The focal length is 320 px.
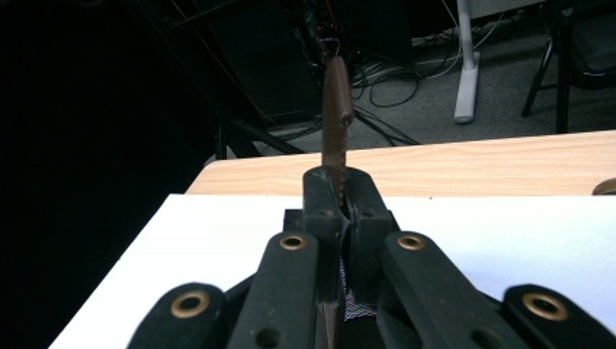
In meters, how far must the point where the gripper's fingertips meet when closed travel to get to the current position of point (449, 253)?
0.19

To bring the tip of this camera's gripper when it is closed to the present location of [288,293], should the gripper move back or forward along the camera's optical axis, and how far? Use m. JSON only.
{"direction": "back", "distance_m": 0.056}

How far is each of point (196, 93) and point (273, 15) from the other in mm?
457

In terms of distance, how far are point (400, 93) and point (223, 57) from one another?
2.881 ft

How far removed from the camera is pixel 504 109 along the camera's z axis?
123.9 cm

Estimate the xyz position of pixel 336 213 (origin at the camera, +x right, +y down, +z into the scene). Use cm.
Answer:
(0.7, 1.0, 8.1)

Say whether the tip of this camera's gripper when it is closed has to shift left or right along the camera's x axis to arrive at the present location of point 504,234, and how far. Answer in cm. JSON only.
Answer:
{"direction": "right", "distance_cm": 14.6}

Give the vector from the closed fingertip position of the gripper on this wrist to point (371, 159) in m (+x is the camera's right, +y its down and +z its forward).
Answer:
(0.072, -0.025, 0.291)

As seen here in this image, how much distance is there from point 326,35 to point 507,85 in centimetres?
93.5

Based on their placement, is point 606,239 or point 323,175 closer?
point 323,175

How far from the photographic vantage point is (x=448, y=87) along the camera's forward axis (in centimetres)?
148.1

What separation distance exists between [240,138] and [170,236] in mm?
1121

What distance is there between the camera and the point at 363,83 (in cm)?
181.0

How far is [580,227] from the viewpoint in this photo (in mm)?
228

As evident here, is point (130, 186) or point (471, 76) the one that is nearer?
point (130, 186)

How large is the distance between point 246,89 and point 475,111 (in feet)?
3.42

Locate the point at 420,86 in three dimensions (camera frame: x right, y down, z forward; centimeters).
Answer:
(56.5, -43.7, 157.6)

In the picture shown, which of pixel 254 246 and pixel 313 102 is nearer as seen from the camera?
pixel 254 246

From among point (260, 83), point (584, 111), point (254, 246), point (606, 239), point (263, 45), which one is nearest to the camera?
point (606, 239)

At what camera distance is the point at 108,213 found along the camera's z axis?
1.12m

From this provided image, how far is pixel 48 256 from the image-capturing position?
95.6cm

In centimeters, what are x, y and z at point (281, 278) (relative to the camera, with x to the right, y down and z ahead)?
(-0.5, 2.0, 6.0)

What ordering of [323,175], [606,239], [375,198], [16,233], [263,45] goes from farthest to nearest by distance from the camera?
1. [263,45]
2. [16,233]
3. [606,239]
4. [323,175]
5. [375,198]

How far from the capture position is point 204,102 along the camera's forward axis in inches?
53.02

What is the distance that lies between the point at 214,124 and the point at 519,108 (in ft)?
4.13

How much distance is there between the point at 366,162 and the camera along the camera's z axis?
40.2cm

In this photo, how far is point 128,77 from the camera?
1205 mm
